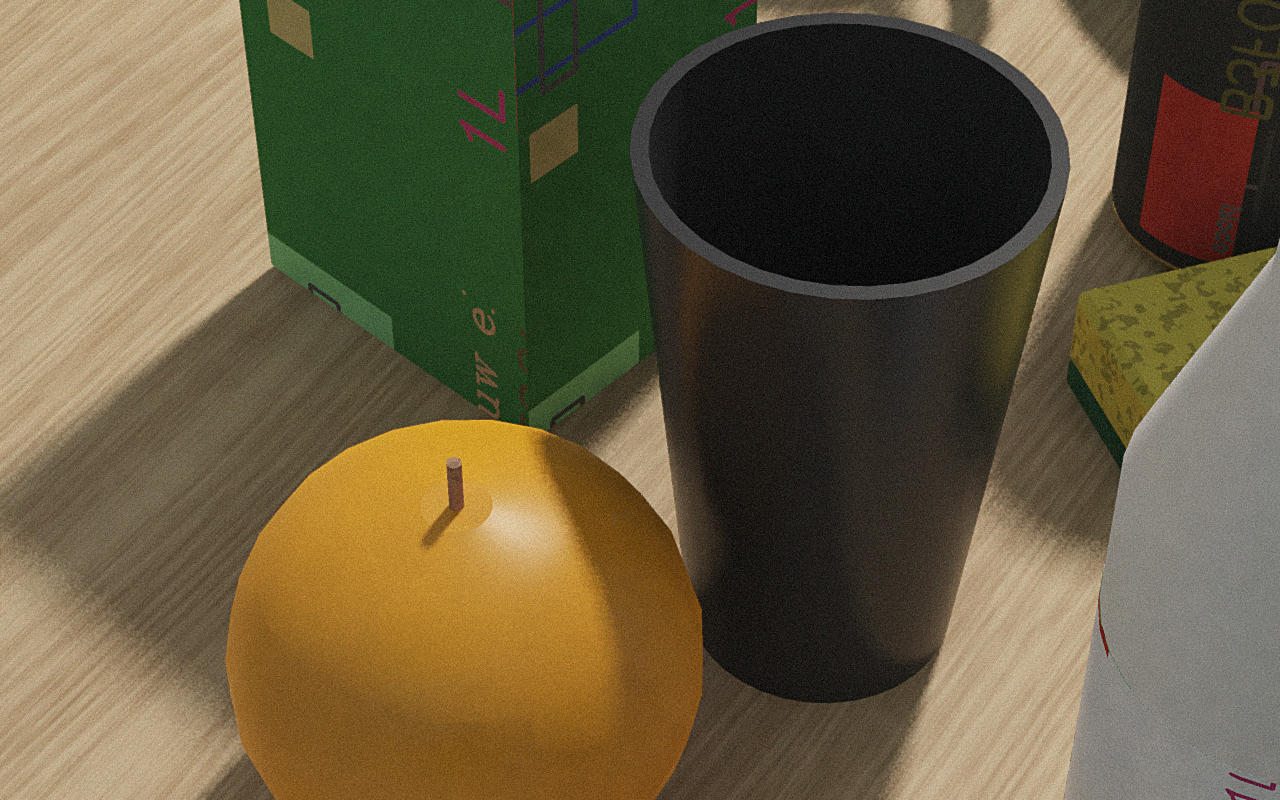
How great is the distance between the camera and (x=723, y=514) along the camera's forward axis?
19.83 inches

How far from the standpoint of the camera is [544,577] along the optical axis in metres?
0.463

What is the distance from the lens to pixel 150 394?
593 millimetres

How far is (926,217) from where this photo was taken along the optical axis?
516 mm

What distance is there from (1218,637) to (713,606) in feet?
0.563

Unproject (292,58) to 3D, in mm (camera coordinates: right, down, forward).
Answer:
(-68, -67, 566)

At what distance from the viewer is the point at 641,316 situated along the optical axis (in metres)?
0.590

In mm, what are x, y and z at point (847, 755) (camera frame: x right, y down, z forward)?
(38, 65, 528)

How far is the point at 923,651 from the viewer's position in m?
0.537

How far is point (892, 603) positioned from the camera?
0.515 meters

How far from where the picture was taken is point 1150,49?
0.588 metres

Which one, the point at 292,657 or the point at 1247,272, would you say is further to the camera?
the point at 1247,272

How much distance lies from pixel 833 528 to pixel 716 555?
0.095 ft

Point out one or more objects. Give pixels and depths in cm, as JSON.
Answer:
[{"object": "cup", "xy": [837, 383], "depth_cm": 46.4}]

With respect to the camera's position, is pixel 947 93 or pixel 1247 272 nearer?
pixel 947 93

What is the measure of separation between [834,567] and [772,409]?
42 millimetres

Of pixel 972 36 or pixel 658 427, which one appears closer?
pixel 658 427

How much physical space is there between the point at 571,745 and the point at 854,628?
7.6 centimetres
